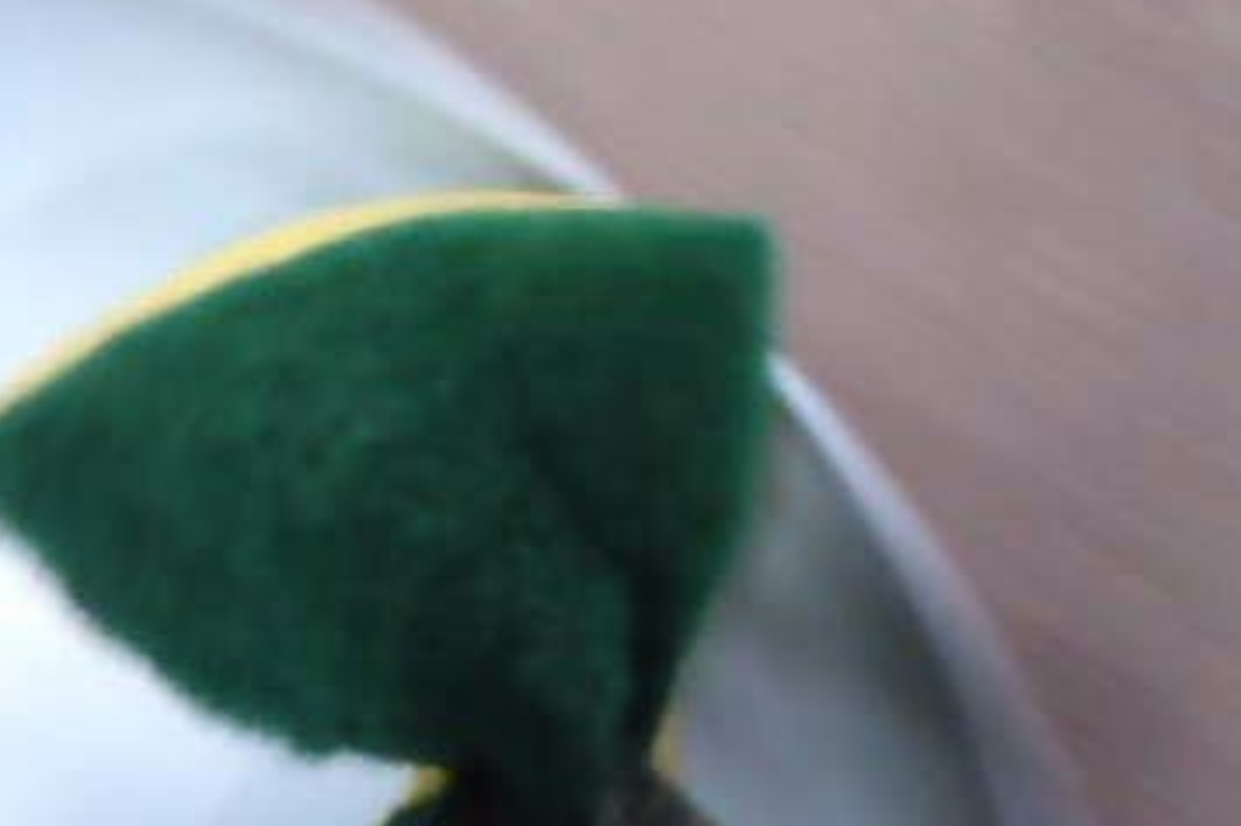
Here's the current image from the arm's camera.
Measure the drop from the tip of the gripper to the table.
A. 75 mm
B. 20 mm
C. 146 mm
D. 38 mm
C.
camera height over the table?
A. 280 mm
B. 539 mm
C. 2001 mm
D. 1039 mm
A.
